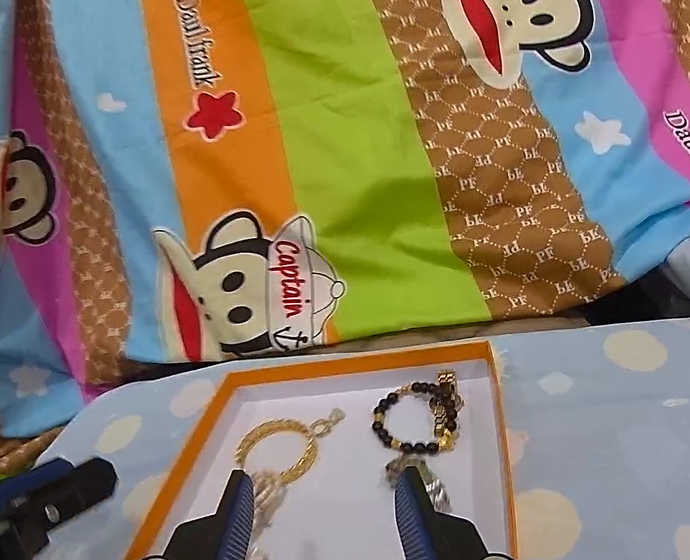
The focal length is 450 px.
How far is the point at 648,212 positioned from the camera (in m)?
0.363

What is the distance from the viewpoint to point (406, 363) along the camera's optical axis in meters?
0.326

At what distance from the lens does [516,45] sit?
1.525 feet

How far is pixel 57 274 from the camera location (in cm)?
58.3

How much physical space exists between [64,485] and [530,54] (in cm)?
58.1

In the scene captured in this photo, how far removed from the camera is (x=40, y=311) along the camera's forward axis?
0.561m

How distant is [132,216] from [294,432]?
35.1 cm

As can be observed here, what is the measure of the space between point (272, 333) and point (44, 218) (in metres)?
0.439

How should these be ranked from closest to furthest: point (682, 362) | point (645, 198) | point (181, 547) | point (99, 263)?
point (181, 547) < point (682, 362) < point (645, 198) < point (99, 263)

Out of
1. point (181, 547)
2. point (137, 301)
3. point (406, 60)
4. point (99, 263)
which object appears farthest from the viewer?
point (99, 263)

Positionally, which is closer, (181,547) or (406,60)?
(181,547)

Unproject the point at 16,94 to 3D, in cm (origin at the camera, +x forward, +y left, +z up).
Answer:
(53.0, 49.9, 32.7)

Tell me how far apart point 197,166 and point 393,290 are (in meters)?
0.263

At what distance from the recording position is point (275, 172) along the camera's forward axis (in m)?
0.492

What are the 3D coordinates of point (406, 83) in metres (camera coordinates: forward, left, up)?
(0.466, -0.069, 0.221)

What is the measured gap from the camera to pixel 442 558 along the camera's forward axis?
0.073m

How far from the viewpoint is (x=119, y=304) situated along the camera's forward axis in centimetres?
53.8

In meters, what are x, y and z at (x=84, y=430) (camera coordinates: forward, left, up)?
(0.399, 0.276, -0.148)

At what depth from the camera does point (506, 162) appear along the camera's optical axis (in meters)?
0.438

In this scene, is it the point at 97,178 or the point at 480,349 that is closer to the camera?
the point at 480,349

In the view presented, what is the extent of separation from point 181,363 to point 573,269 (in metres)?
0.434

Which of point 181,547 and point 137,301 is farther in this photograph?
point 137,301

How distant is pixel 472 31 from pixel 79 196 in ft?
1.865
